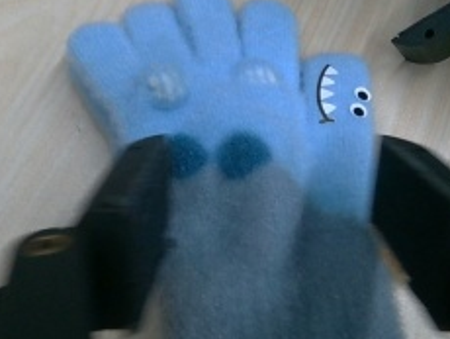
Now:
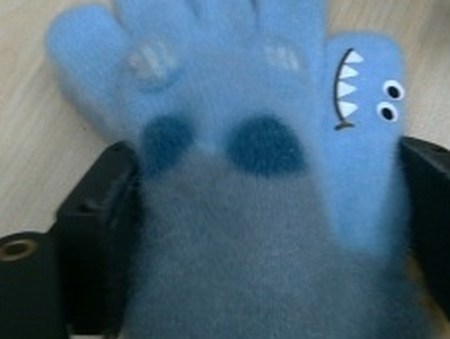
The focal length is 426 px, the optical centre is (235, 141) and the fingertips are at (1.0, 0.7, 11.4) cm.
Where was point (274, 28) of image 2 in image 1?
[255, 53]
